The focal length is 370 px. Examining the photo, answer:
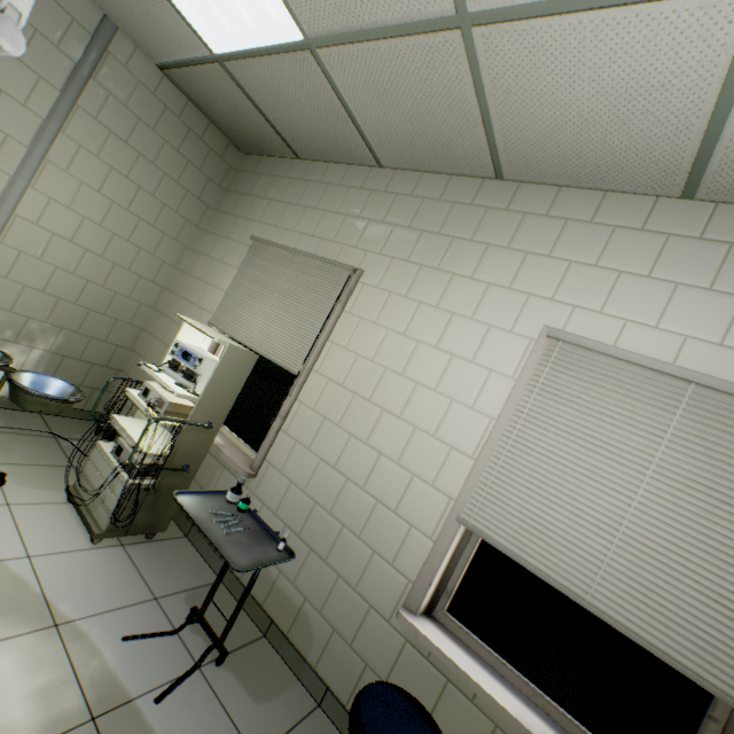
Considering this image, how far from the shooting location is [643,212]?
1.97 metres

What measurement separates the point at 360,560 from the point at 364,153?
2.91m

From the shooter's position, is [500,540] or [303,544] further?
[303,544]

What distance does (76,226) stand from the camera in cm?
320

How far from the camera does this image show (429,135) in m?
2.35

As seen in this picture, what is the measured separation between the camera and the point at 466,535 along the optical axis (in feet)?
6.64

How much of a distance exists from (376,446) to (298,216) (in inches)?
87.1

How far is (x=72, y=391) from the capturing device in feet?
7.79

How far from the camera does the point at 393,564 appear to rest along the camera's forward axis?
207cm

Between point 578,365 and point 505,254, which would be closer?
point 578,365

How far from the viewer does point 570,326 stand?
1985mm

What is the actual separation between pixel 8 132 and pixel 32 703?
11.7 feet

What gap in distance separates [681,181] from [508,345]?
1.11 m

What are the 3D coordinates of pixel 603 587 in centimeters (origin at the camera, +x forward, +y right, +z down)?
(159, 103, 96)

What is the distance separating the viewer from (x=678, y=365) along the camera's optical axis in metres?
1.72

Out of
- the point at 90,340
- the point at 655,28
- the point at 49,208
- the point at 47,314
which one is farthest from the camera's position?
the point at 90,340

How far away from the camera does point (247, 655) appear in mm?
2109

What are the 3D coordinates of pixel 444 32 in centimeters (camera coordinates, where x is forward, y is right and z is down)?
(168, 35, -153)

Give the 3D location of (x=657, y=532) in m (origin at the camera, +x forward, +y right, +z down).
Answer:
(1.56, 1.24, 0.70)

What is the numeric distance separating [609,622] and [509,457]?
0.76 m

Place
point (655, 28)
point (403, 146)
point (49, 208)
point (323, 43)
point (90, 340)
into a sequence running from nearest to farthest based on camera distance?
1. point (655, 28)
2. point (323, 43)
3. point (403, 146)
4. point (49, 208)
5. point (90, 340)

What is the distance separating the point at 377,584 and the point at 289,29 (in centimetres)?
320
